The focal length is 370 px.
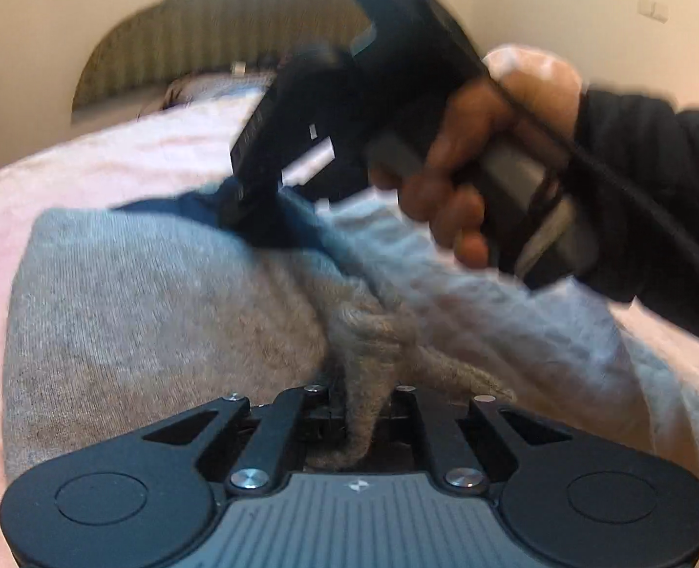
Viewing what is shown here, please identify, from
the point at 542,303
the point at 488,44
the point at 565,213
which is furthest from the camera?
the point at 488,44

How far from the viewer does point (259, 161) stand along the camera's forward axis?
15.8cm

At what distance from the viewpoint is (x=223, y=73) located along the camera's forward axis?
1.060m

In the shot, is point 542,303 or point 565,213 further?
point 542,303

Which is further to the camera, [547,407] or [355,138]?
[355,138]

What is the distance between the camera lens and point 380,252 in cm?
22.4

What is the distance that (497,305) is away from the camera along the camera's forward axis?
0.618 feet

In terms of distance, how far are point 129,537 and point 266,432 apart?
0.042m

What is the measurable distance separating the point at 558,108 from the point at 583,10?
6.496 feet

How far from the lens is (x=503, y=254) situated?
135 millimetres

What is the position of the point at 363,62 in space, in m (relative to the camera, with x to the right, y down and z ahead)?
(0.005, -0.090, 0.129)

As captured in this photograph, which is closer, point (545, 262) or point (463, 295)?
point (545, 262)

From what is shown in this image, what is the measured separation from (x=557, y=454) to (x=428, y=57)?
0.137 meters

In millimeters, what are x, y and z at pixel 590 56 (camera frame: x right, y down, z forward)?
(1199, -1140, 1250)

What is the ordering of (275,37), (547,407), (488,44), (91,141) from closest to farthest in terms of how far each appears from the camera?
(547,407), (91,141), (275,37), (488,44)

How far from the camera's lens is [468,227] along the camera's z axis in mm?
139

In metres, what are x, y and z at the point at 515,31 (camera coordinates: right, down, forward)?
(0.935, -1.437, 1.536)

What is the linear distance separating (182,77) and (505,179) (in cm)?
141.8

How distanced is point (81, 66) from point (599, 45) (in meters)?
2.249

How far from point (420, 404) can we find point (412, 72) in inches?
4.79

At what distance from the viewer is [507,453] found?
66mm

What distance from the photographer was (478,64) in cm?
11.8

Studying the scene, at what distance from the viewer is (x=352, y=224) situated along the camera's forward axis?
0.246 metres
